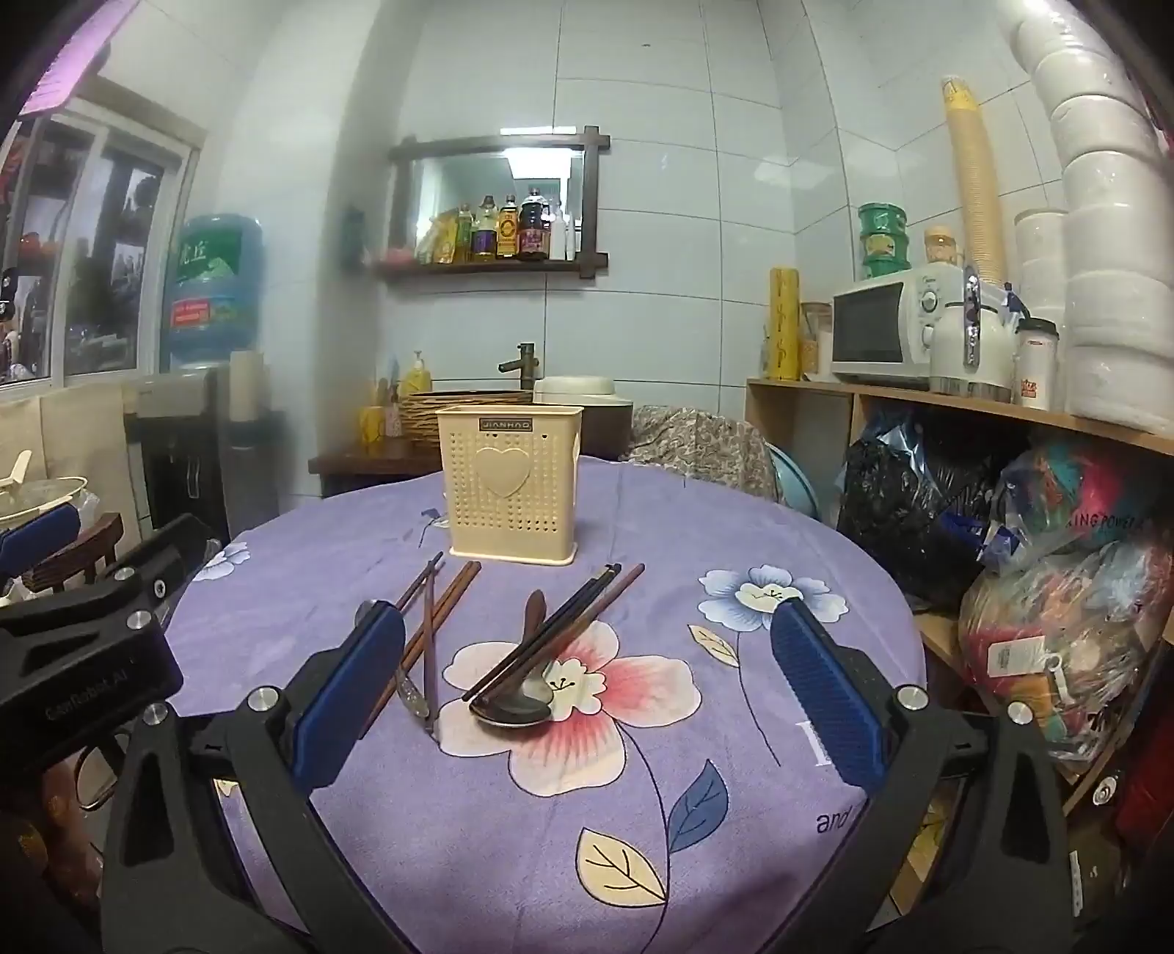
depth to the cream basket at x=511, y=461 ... 46.1 centimetres
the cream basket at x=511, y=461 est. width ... 14.2 centimetres
